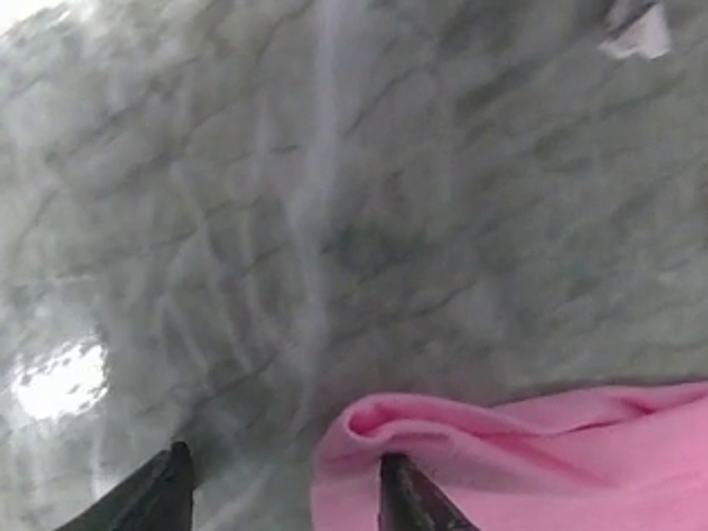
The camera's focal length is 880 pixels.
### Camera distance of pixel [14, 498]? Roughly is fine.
Around 15cm.

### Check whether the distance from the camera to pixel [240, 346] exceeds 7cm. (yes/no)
yes

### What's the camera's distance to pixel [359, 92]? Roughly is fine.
Maybe 13cm.

